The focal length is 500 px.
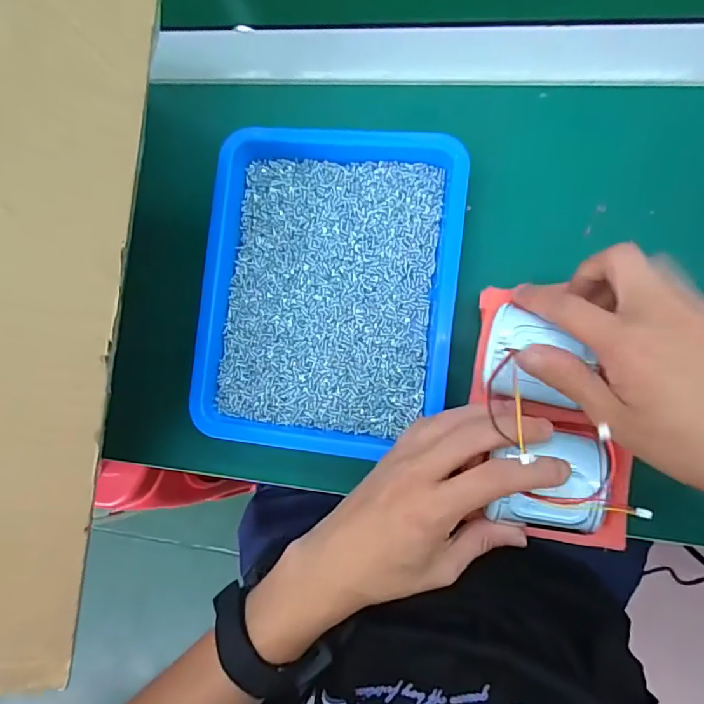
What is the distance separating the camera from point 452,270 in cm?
32.5

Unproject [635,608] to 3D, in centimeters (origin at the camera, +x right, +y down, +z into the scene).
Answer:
(37.8, 34.2, 67.2)

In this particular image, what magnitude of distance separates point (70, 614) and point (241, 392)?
0.528 ft

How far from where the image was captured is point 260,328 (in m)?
0.361

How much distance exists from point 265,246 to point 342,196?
6.6 centimetres

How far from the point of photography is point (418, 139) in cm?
34.0

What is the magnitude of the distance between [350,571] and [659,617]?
594 millimetres

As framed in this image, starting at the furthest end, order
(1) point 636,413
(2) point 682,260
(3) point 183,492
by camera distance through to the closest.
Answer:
1. (3) point 183,492
2. (2) point 682,260
3. (1) point 636,413

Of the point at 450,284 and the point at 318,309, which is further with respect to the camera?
the point at 318,309

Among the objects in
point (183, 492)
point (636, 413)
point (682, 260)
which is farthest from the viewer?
point (183, 492)

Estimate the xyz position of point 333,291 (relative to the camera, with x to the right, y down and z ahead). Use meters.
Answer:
(-0.013, -0.043, 0.357)

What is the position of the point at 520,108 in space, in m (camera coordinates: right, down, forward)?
(0.118, -0.171, 0.353)

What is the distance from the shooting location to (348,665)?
13.31 inches

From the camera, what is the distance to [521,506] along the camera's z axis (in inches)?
10.45

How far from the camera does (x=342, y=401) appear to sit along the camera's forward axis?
343 millimetres

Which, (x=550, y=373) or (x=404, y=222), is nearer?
(x=550, y=373)

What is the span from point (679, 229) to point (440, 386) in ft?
0.606

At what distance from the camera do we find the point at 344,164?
1.180 feet

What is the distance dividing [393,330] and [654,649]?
61.0cm

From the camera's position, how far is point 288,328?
0.358 metres

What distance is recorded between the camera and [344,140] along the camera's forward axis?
35.6cm

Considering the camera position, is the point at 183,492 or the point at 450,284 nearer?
the point at 450,284

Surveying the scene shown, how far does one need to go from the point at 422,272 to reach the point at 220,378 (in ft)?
0.534
